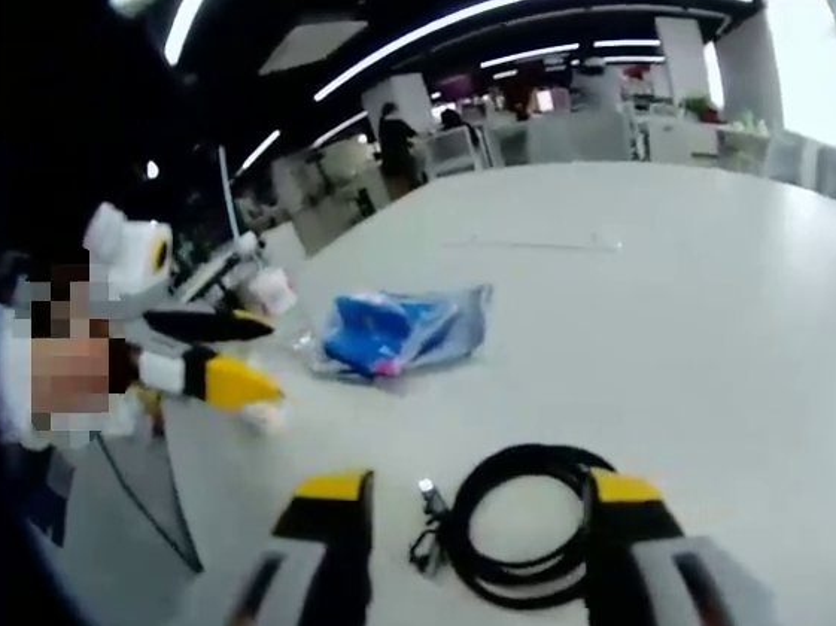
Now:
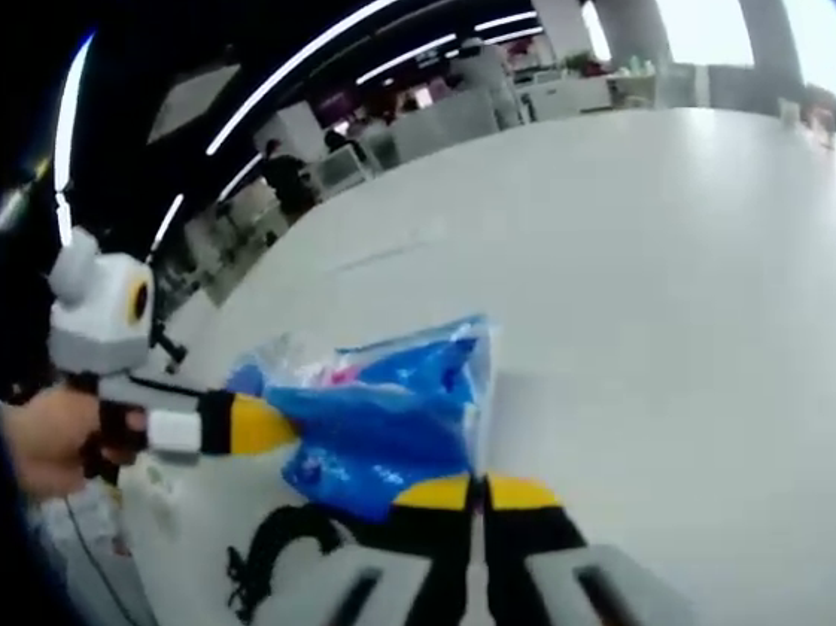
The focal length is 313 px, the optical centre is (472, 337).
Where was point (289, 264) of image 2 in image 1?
[431, 225]
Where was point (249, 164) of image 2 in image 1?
[351, 120]
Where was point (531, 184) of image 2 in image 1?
[689, 228]
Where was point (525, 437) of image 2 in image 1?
[720, 415]
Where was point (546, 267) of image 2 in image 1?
[717, 304]
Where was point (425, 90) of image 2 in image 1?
[547, 93]
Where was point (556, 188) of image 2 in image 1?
[711, 240]
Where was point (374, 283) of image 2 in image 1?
[564, 271]
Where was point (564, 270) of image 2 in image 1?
[730, 310]
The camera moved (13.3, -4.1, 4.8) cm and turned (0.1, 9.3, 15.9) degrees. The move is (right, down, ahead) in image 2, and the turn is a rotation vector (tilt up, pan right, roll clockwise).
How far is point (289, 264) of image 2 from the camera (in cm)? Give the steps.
In image 1: (431, 225)
Lens distortion: too large to triangulate
Estimated depth ≈ 56.7 cm
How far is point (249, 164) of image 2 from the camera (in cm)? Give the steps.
In image 1: (351, 120)
Lens distortion: too large to triangulate
Estimated depth ≈ 374.1 cm
